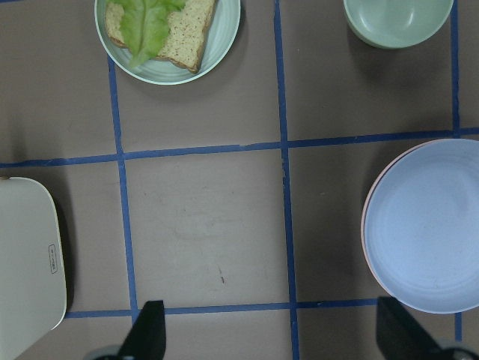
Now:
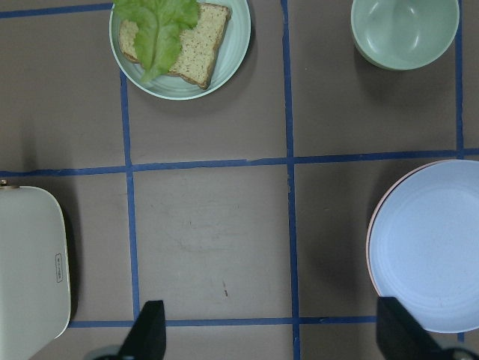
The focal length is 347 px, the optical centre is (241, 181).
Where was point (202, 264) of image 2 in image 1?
[198, 251]
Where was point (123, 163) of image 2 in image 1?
[114, 152]
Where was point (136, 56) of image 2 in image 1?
[123, 40]
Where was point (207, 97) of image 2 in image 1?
[198, 82]
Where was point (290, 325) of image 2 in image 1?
[288, 310]
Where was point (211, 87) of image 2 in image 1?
[201, 71]
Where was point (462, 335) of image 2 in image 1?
[459, 315]
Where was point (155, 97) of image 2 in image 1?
[144, 83]
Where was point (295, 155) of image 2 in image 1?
[289, 139]
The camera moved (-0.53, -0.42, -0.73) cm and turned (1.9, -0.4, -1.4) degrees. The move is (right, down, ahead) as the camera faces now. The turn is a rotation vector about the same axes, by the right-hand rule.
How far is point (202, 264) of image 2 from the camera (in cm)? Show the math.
Match in image 1: (198, 251)
Lens distortion: small
With the camera's turn undone = (198, 251) rotated by (-1.9, 0.4, 1.4) degrees = (198, 262)
Disparity in x = 198 - 202 = -4 px, too small to triangulate
Estimated depth ~ 52.0 cm
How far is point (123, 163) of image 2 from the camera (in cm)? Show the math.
Match in image 1: (114, 152)
Lens distortion: small
With the camera's turn undone = (114, 152) rotated by (-1.9, 0.4, 1.4) degrees = (118, 161)
Disparity in x = 118 - 123 = -5 px, too small to triangulate
Estimated depth ~ 52.0 cm
